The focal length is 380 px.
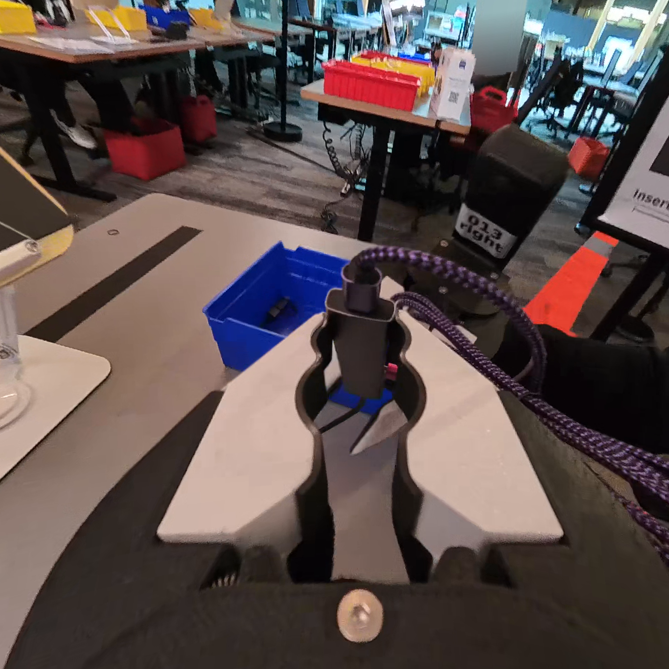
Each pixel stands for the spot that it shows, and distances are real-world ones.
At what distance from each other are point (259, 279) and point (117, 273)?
28.1 centimetres

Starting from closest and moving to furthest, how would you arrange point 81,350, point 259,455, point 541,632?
point 541,632, point 259,455, point 81,350

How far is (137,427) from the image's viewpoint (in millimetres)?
462

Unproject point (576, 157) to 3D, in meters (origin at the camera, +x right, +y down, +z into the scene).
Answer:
(2.747, -1.977, 4.172)

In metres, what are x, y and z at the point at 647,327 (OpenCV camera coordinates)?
(1.730, -0.035, 1.955)

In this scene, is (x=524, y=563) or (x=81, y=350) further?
(x=81, y=350)

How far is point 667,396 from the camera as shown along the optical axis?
358 millimetres

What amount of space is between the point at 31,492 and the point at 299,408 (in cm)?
45.1

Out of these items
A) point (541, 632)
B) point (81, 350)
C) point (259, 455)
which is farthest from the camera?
point (81, 350)

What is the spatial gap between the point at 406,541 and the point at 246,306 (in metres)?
0.381

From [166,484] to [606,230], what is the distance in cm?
66.5

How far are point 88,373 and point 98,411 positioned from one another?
0.067 meters

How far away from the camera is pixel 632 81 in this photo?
15.737 ft

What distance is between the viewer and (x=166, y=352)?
560mm

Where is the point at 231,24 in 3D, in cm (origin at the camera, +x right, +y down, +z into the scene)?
(-87.8, -269.3, 354.0)

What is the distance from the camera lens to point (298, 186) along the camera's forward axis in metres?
2.987

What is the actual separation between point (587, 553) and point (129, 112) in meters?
3.421

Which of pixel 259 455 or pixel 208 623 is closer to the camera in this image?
pixel 208 623

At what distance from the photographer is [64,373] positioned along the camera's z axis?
51.0cm

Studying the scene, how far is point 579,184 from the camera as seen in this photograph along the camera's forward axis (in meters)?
4.007

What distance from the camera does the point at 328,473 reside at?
0.434 m

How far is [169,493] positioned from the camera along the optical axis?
0.230 ft
